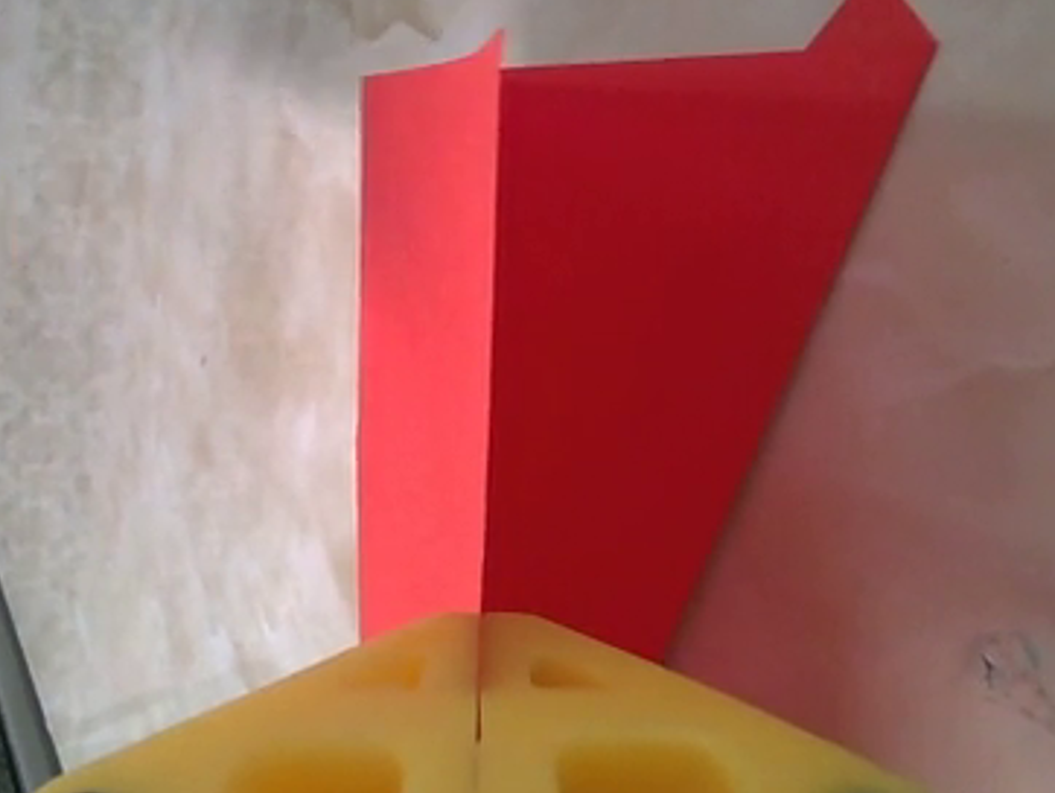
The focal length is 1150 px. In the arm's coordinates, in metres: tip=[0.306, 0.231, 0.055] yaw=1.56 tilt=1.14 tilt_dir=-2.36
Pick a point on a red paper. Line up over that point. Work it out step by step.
Red paper: pixel (604, 249)
Where the gripper would land: (859, 638)
Error right in the image ≈ -0.006 m
Error up in the image ≈ 0.039 m
Image right, in the arm's axes = (cos(yaw), sin(yaw)) = (cos(1.56), sin(1.56)) = (0.011, 1.000)
Image up, in the arm's axes = (-sin(yaw), cos(yaw)) = (-1.000, 0.011)
Move = error right × image right + error up × image up = -0.006 × (0.011, 1.000) + 0.039 × (-1.000, 0.011) = (-0.039, -0.006) m
Goal = tip + move = (0.306, 0.231) + (-0.039, -0.006) = (0.267, 0.225) m
Length of the move = √((-0.039)² + (-0.006)²) = 0.039 m
Lined up already (within 0.02 m)? 0.039 ≥ 0.02, so no
